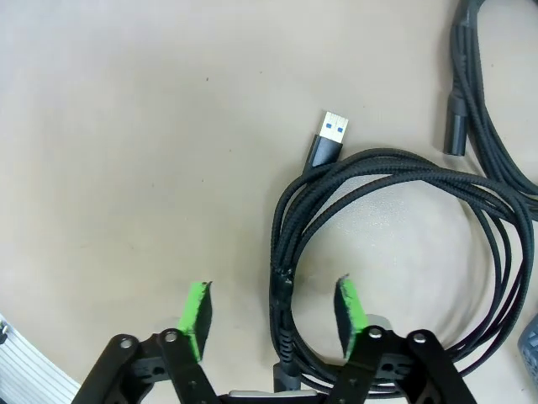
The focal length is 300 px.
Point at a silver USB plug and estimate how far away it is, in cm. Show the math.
Pixel: (334, 132)
Edge pixels: (322, 123), (344, 131)
Span in pixels = √((344 - 322)² + (131 - 123)²) = 23 px
Actual span ≈ 1.1 cm
Depth = focal length × actual span / span in pixels = 300 × 1.1 / 23 = 14.3 cm
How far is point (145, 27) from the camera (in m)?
0.128
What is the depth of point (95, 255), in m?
0.161
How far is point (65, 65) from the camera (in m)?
0.131
